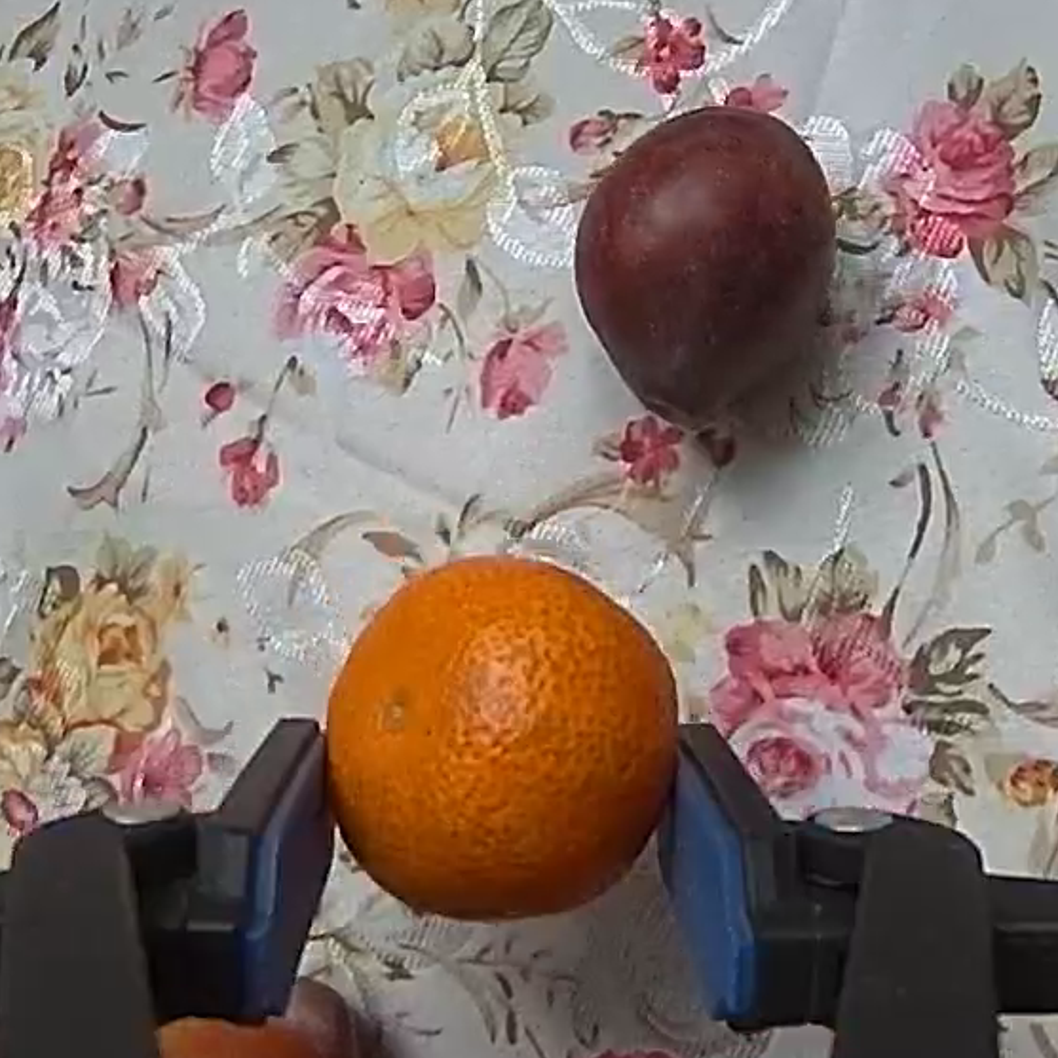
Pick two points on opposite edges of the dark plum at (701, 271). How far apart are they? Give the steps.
True size ≈ 3.5 cm
Edge pixels: (600, 344), (826, 181)
Size in the image = √((826 − 600)² + (344 − 181)²) = 279 px
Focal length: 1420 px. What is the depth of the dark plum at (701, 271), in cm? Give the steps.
Depth = focal length × true size / size in the image = 1420 × 3.5 / 279 = 17.8 cm
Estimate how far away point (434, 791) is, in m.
0.122
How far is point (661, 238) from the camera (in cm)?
17.1
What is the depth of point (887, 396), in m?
0.190
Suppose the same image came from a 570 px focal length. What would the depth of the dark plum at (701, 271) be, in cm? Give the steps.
Depth = focal length × true size / size in the image = 570 × 3.5 / 279 = 7.2 cm
